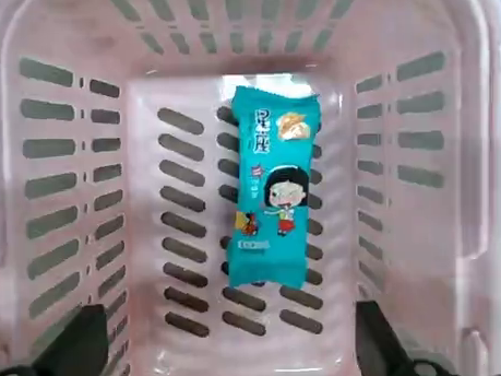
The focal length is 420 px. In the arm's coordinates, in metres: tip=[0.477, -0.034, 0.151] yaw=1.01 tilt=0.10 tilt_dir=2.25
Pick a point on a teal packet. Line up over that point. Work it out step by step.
Teal packet: pixel (272, 199)
Spot straight below the gripper: (239, 239)
Error right in the image ≈ 0.021 m
Error up in the image ≈ 0.025 m
Image right, in the arm's axes = (cos(yaw), sin(yaw)) = (cos(1.01), sin(1.01)) = (0.532, 0.847)
Image up, in the arm's axes = (-sin(yaw), cos(yaw)) = (-0.847, 0.532)
Move = error right × image right + error up × image up = 0.021 × (0.532, 0.847) + 0.025 × (-0.847, 0.532) = (-0.010, 0.031) m
Target = tip + move = (0.477, -0.034) + (-0.010, 0.031) = (0.467, -0.003) m
Length of the move = √((-0.010)² + 0.031²) = 0.033 m
Lined up before the move (within 0.02 m)? 0.033 ≥ 0.02, so no
